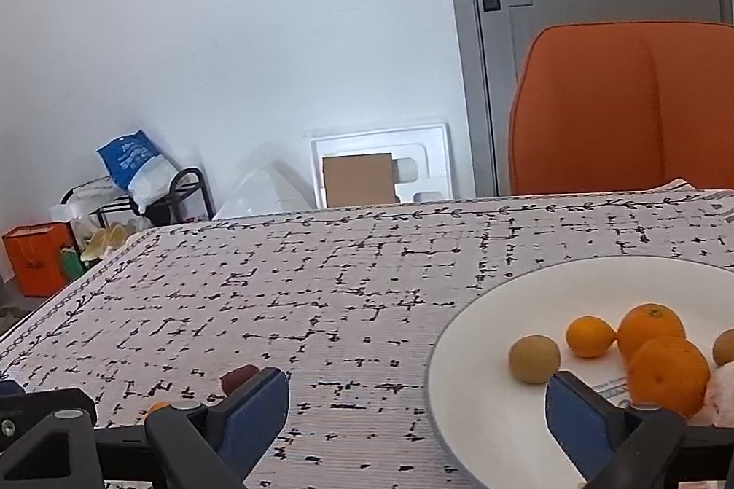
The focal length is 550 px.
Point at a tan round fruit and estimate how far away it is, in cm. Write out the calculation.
Location: (534, 357)
Edges: (508, 360), (560, 360)
Apparent size = 560 − 508 = 52 px
Actual size ≈ 2.8 cm
Distance from the camera = focal length × actual size ÷ apparent size = 550 × 2.8 ÷ 52 = 29.6 cm
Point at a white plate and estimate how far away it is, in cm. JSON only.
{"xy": [490, 420], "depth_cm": 25.1}
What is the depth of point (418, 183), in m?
1.801
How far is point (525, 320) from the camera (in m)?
0.306
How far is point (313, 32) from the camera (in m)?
1.669
